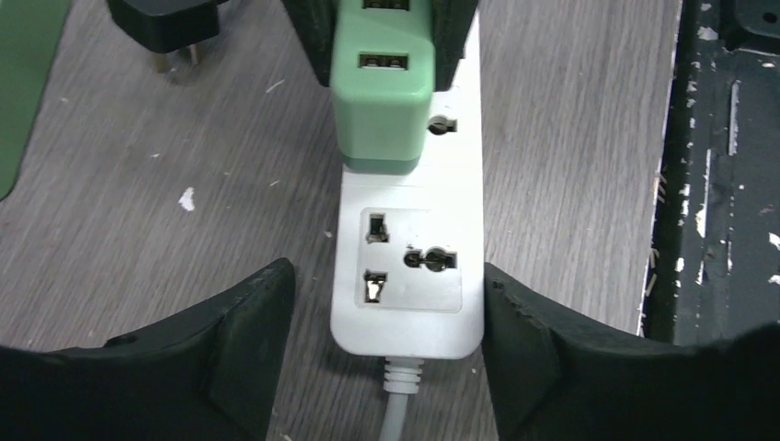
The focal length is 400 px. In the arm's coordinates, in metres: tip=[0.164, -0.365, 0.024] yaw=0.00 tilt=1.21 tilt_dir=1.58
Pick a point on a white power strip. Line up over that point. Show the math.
White power strip: at (407, 312)
Going straight down, the gripper lands at: (383, 270)
Gap right in the picture ≈ 0.008 m
Gap up in the picture ≈ -0.019 m
Picture right, in the arm's axes = (cos(yaw), sin(yaw)) = (cos(0.00), sin(0.00)) = (1.000, 0.000)
Picture up, in the arm's axes = (-sin(yaw), cos(yaw)) = (0.000, 1.000)
Move = gap right × picture right + gap up × picture up = 0.008 × (1.000, 0.000) + (-0.019) × (0.000, 1.000) = (0.008, -0.019) m
Goal = tip + move = (0.164, -0.365) + (0.008, -0.019) = (0.172, -0.384) m
Length of the move = √(0.008² + (-0.019)²) = 0.021 m
Lined up already (within 0.02 m)? 0.021 ≥ 0.02, so no
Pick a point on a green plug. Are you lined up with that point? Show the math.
Green plug: at (383, 69)
Going straight down, the gripper lands at: (383, 270)
Gap right in the picture ≈ 0.003 m
Gap up in the picture ≈ 0.034 m
Picture right, in the arm's axes = (cos(yaw), sin(yaw)) = (cos(0.00), sin(0.00)) = (1.000, 0.000)
Picture up, in the arm's axes = (-sin(yaw), cos(yaw)) = (0.000, 1.000)
Move = gap right × picture right + gap up × picture up = 0.003 × (1.000, 0.000) + 0.034 × (0.000, 1.000) = (0.003, 0.034) m
Goal = tip + move = (0.164, -0.365) + (0.003, 0.034) = (0.167, -0.331) m
Length of the move = √(0.003² + 0.034²) = 0.034 m
Lined up (within 0.02 m)? 0.034 ≥ 0.02, so no
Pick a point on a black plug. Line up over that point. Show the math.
Black plug: at (169, 25)
Going straight down, the gripper lands at: (383, 270)
Gap right in the picture ≈ -0.082 m
Gap up in the picture ≈ 0.090 m
Picture right, in the arm's axes = (cos(yaw), sin(yaw)) = (cos(0.00), sin(0.00)) = (1.000, 0.000)
Picture up, in the arm's axes = (-sin(yaw), cos(yaw)) = (0.000, 1.000)
Move = gap right × picture right + gap up × picture up = -0.082 × (1.000, 0.000) + 0.090 × (0.000, 1.000) = (-0.082, 0.090) m
Goal = tip + move = (0.164, -0.365) + (-0.082, 0.090) = (0.082, -0.275) m
Length of the move = √((-0.082)² + 0.090²) = 0.122 m
Lined up already (within 0.02 m)? 0.122 ≥ 0.02, so no
